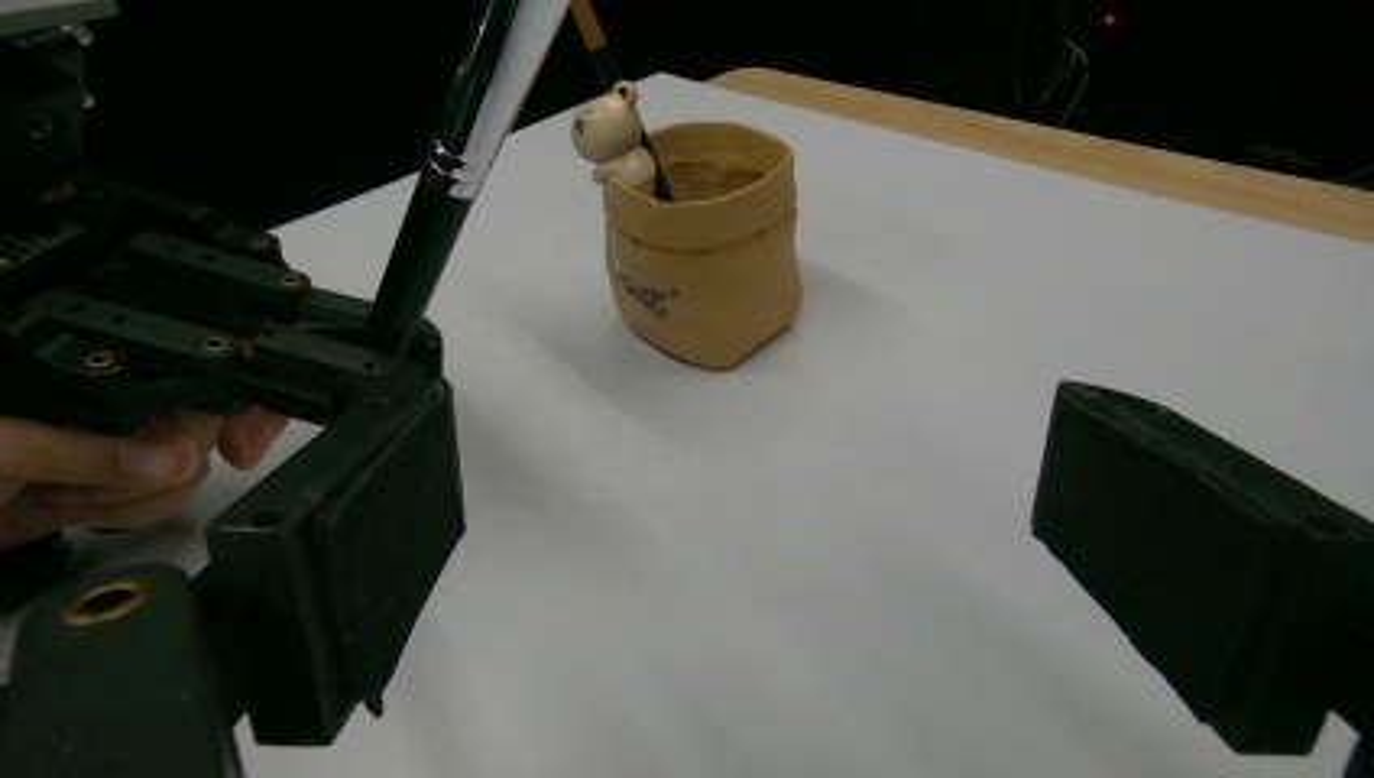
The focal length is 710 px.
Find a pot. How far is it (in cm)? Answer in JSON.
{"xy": [704, 270], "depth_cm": 26.2}
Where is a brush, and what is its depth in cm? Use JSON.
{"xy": [471, 147], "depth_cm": 13.7}
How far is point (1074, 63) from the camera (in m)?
1.628
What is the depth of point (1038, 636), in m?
0.190
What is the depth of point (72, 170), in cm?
18.7
